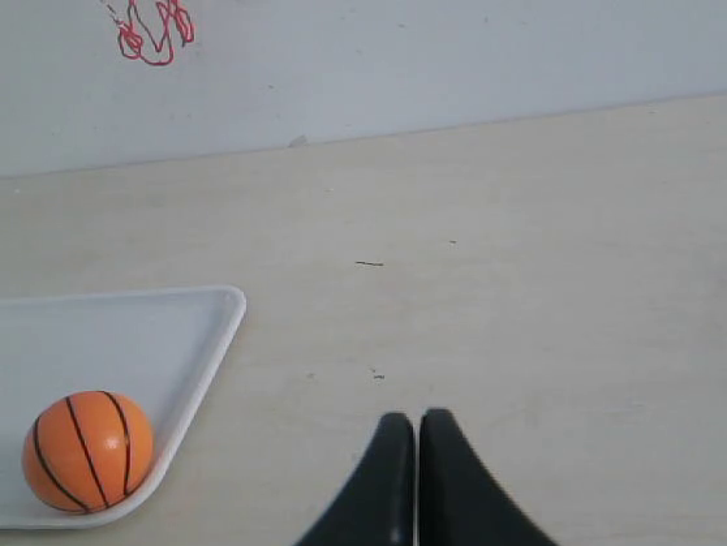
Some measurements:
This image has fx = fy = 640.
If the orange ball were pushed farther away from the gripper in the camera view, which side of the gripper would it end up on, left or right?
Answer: left
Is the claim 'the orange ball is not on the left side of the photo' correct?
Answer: no
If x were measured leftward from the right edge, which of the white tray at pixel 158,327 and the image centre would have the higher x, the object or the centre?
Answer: the object
